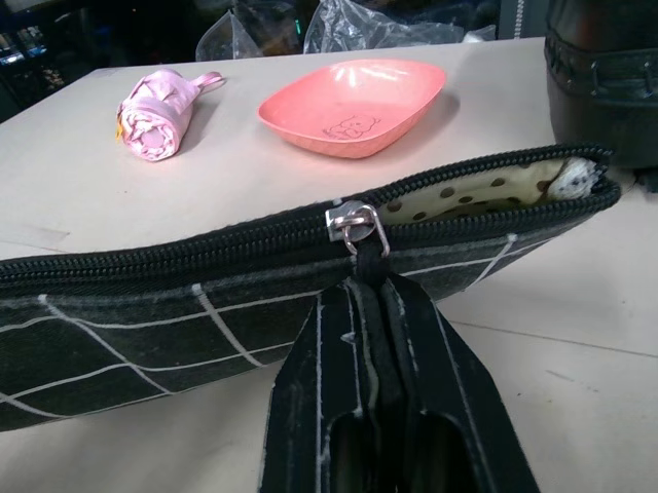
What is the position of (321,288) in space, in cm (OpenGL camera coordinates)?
(-0.1, -1.0, -9.7)

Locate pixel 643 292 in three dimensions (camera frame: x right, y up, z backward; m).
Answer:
(0.149, -0.021, -0.187)

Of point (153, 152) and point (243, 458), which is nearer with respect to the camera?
point (243, 458)

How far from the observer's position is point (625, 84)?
197 millimetres

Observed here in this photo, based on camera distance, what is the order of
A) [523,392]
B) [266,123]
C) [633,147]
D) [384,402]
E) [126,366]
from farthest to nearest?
[266,123], [633,147], [523,392], [126,366], [384,402]

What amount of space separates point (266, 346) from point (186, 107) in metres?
0.347

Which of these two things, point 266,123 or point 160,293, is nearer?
point 160,293

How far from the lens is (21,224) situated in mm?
343

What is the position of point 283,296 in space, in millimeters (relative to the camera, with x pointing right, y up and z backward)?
(-10, -12, -97)

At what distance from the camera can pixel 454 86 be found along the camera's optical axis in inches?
14.71

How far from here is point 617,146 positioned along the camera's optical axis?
0.214 m

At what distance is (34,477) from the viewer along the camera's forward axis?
0.579 ft

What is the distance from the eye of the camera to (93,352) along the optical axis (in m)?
0.110

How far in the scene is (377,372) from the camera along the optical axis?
6.4 centimetres

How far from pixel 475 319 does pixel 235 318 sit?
0.131 metres

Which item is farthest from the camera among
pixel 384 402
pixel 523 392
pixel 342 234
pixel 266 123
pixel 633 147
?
pixel 266 123

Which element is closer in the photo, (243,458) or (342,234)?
(342,234)

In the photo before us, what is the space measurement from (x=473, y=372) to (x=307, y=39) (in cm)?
82.0

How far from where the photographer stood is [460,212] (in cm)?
10.0

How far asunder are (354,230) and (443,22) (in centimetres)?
76.8

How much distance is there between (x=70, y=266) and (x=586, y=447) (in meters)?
0.177

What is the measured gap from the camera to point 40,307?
0.094m

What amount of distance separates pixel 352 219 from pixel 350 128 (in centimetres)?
27.3
